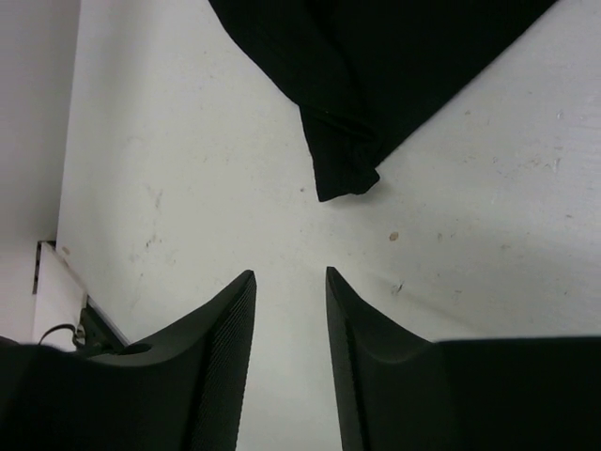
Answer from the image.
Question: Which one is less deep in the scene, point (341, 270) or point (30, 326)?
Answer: Point (341, 270).

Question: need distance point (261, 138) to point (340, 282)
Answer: About 16.6 centimeters.

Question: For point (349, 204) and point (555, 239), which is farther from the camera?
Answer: Point (349, 204).

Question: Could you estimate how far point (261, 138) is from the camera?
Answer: About 26.5 centimeters.

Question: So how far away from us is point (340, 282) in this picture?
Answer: About 12.7 centimeters.

